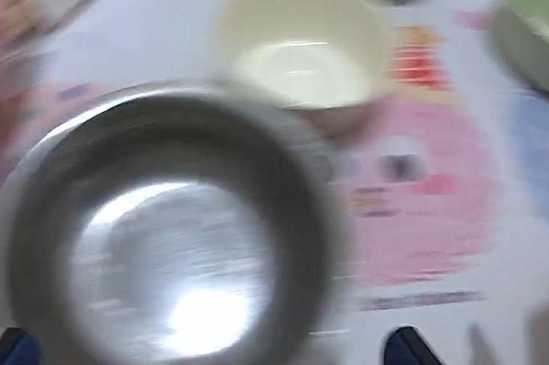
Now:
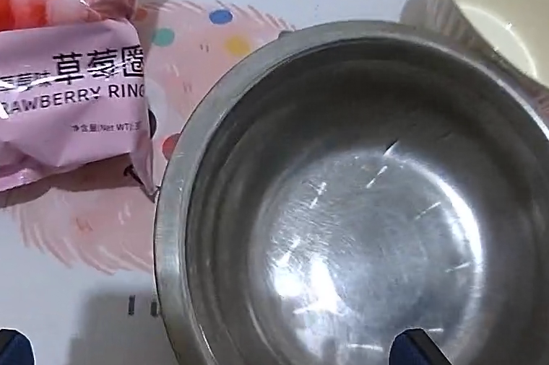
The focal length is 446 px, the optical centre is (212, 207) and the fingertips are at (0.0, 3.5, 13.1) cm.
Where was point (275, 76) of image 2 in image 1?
[66, 142]
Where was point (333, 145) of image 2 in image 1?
[135, 184]
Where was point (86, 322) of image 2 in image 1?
out of view
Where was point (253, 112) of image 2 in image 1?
[58, 171]
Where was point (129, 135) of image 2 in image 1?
out of view
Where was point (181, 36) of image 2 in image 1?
[43, 112]
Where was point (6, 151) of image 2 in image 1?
out of view
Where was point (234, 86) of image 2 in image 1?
[35, 156]
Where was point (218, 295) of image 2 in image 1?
[32, 311]
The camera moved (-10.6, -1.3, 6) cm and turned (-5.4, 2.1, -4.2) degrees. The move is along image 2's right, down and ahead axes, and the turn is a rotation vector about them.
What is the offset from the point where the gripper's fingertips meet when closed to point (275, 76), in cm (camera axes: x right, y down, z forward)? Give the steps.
Same point in image 1: (66, 142)
Lens distortion: small
Corrected for the turn = (66, 142) rotated by (5.4, -2.1, 4.2) degrees = (51, 86)
Disparity in x = 51 - 275 = -224 px
Pixels from centre = 51 - 212 = -161 px
Depth = (focal length · move right - pixels from centre · move ahead) / disparity = (446 · (-10.6) - (-161) · 6) / (-224) = (-4727.6 - (-966)) / (-224) = -3761.6 / (-224) = 16.8 cm
Right of the camera ≈ 2.5 cm
Down from the camera ≈ -5.2 cm
From the fingertips = (right, down, depth) - fingertips = (2.5, -5.2, 16.8) - (0.0, 3.5, 13.1) = (2.5, -8.7, 3.7) cm
Between the fingers? no
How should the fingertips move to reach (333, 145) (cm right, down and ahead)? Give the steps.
Same point in image 1: (135, 184)
Lens distortion: small
Corrected for the turn = (135, 184) rotated by (5.4, -2.1, 4.2) degrees = (121, 135)
Disparity in x = 121 - 333 = -212 px
Pixels from centre = 121 - 212 = -91 px
Depth = (focal length · move right - pixels from centre · move ahead) / disparity = (446 · (-10.6) - (-91) · 6) / (-212) = (-4727.6 - (-546)) / (-212) = -4181.6 / (-212) = 19.7 cm
Right of the camera ≈ 5.5 cm
Down from the camera ≈ -2.9 cm
From the fingertips = (right, down, depth) - fingertips = (5.5, -2.9, 19.7) - (0.0, 3.5, 13.1) = (5.5, -6.4, 6.6) cm
Between the fingers? no
